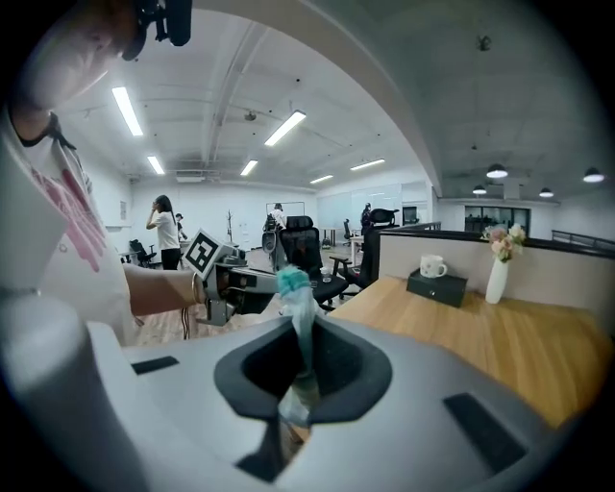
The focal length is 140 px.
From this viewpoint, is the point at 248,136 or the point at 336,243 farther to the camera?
the point at 336,243

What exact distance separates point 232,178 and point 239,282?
230.49 inches

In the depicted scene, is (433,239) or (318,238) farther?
(318,238)

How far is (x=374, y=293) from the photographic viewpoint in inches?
23.12

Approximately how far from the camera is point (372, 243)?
1188mm

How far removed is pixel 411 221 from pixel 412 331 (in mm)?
5214

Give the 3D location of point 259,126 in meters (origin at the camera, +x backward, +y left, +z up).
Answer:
(-2.951, 1.192, 2.914)

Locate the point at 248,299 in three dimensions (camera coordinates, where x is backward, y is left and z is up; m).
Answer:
(-0.242, 0.108, -0.104)

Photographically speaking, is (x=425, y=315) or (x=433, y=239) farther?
(x=433, y=239)

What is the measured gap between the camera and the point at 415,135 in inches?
52.54

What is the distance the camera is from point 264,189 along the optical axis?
18.180 feet

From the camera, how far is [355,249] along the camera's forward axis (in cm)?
247.1

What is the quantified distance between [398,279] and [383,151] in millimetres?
5193

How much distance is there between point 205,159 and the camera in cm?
365.0

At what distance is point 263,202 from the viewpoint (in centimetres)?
553.2

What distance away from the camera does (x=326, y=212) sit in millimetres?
6036

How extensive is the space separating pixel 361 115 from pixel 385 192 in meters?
2.782
